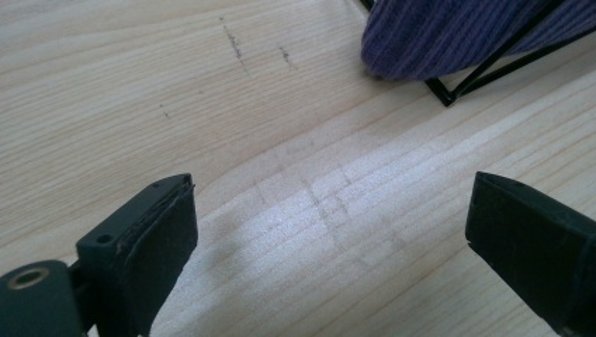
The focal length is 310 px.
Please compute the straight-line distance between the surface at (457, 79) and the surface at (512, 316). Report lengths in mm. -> I get 105 mm.
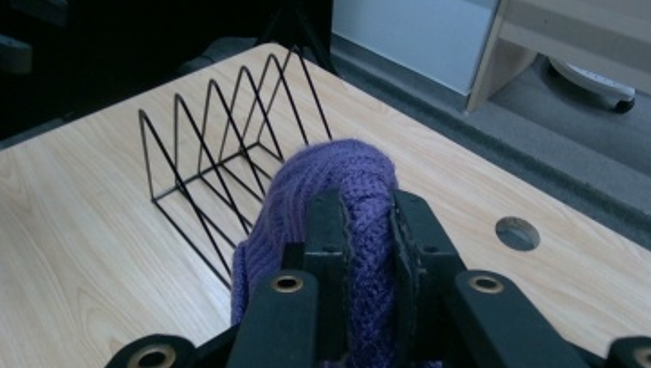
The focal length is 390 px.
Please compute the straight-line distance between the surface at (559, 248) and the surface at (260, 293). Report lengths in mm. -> I get 454 mm.
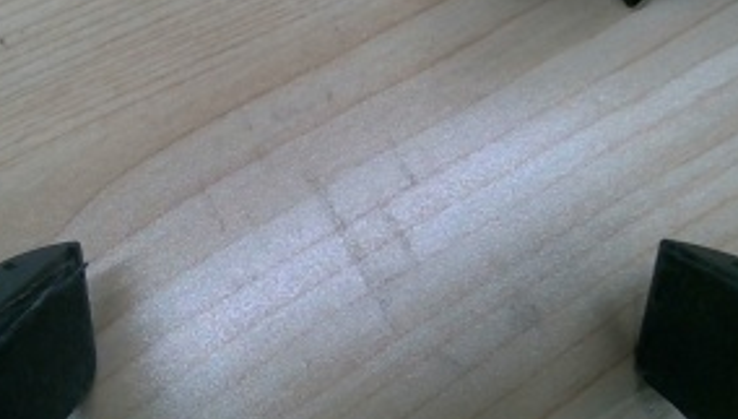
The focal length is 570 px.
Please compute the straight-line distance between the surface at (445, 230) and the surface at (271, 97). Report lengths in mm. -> I get 43 mm.
